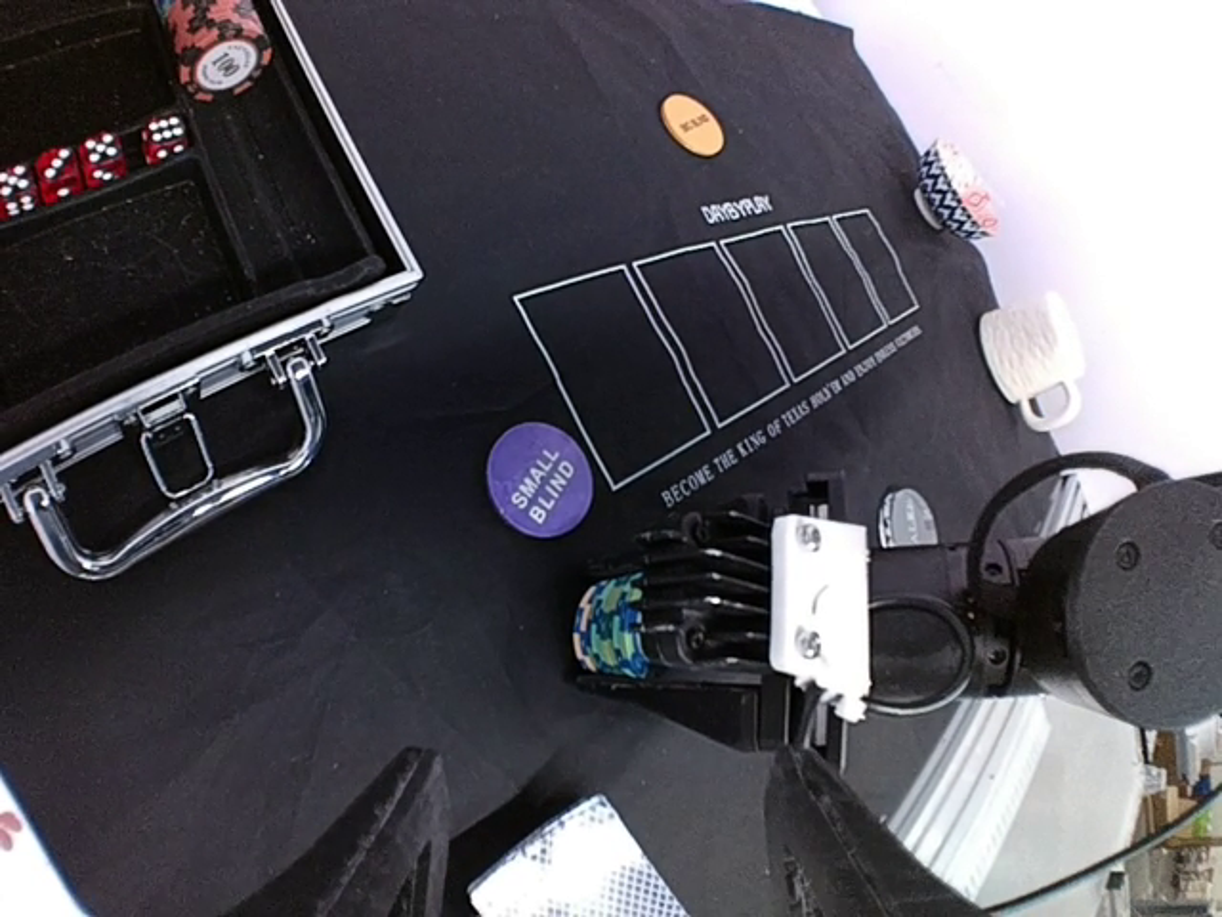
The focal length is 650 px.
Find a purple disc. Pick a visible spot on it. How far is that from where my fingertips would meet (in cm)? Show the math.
Where the fingertips would meet: pixel (608, 779), depth ≈ 9.4 cm
Purple disc: pixel (541, 478), depth ≈ 25.9 cm
Ahead = object depth − fingertip depth = 25.9 − 9.4 = 16.5 cm
Right of the fingertips ≈ -2.6 cm
Down from the fingertips ≈ -4.0 cm
Distance = √(ahead² + right² + down²) = √(16.5² + (-2.6)² + (-4.0)²) = 17.2 cm
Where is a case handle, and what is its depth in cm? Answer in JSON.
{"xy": [231, 491], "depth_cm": 18.7}
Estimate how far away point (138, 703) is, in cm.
15.7
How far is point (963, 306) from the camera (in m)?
0.575
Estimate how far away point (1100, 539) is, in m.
0.115
